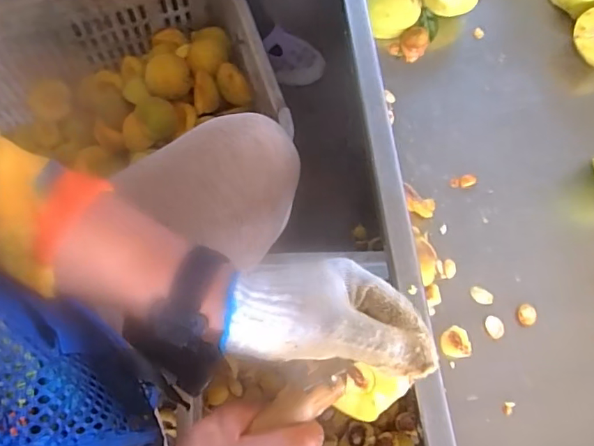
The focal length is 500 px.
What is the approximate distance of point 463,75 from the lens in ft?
1.61

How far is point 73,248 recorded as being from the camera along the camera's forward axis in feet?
0.94

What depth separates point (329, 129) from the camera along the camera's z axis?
0.96 metres

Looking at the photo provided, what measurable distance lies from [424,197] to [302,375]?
9.23 inches

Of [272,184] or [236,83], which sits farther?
[236,83]

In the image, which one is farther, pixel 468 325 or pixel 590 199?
pixel 590 199

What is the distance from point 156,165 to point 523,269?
32.9cm

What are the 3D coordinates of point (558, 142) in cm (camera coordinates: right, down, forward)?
(24.3, -7.5, 49.2)

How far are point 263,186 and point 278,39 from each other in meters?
0.59

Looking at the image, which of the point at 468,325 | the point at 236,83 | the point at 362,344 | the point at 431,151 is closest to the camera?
the point at 362,344

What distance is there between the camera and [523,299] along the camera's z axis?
1.410 ft

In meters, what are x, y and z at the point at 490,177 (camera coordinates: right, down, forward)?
(0.174, -0.040, 0.470)

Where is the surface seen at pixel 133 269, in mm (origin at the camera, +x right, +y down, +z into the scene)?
(-99, 28, 291)

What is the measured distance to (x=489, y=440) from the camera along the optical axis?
40.2 cm

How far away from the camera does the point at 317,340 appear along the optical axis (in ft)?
0.90

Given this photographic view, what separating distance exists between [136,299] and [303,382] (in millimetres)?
112

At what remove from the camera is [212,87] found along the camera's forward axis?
74.6cm

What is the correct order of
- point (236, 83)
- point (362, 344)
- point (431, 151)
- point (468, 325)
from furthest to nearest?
1. point (236, 83)
2. point (431, 151)
3. point (468, 325)
4. point (362, 344)

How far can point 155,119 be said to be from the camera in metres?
0.76

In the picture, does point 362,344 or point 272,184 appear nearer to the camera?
point 362,344

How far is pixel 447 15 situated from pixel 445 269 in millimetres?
255

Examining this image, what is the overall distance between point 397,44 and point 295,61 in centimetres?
46.1

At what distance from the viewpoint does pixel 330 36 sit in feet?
2.96
